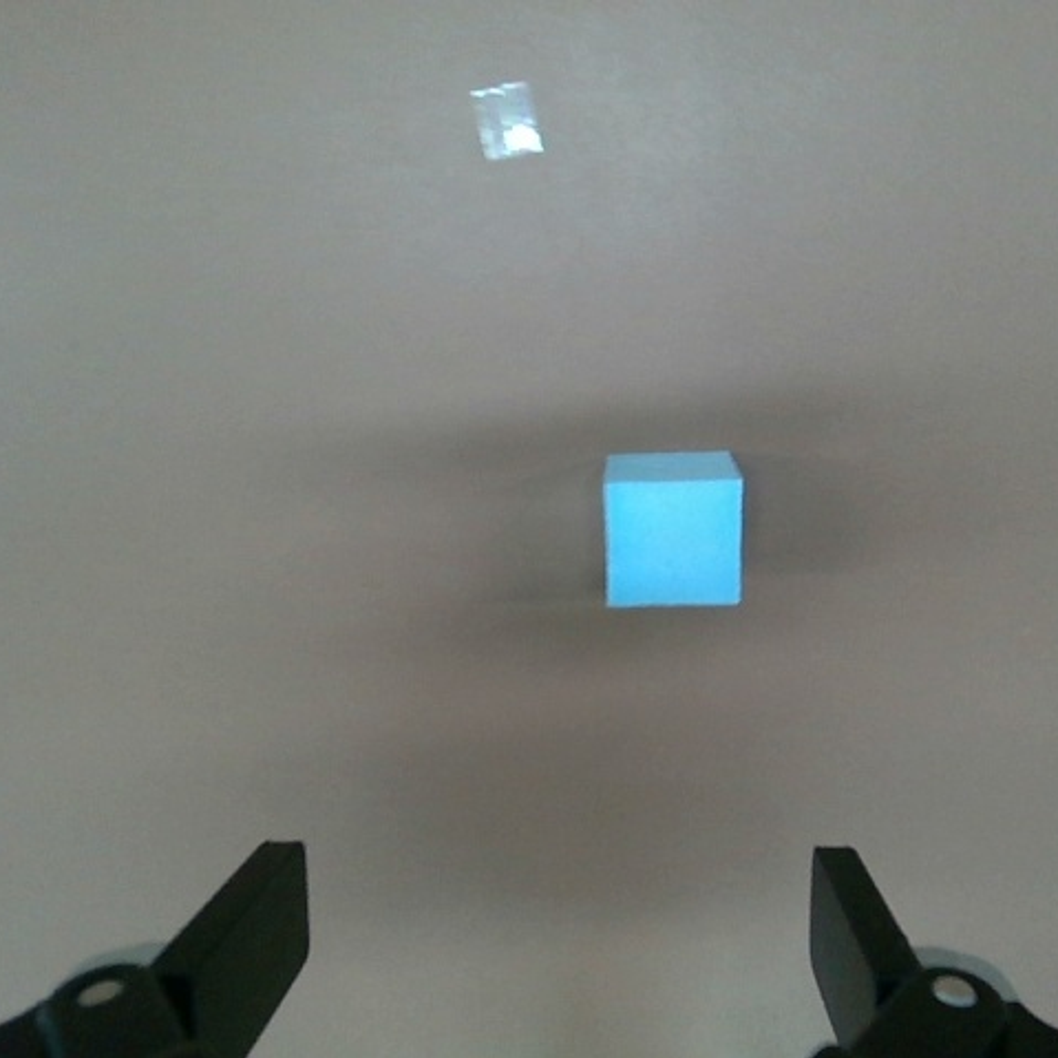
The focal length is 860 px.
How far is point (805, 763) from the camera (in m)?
0.50
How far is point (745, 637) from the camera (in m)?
0.47
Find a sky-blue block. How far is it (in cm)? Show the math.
Location: (670, 502)
Edge pixels: (606, 530), (741, 527)
Size in the image = √((741 − 606)² + (530 − 527)²) = 135 px
Real size ≈ 6.2 cm
Depth = focal length × real size ÷ size in the image = 860 × 6.2 ÷ 135 = 39.5 cm
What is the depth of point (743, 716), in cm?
48.9
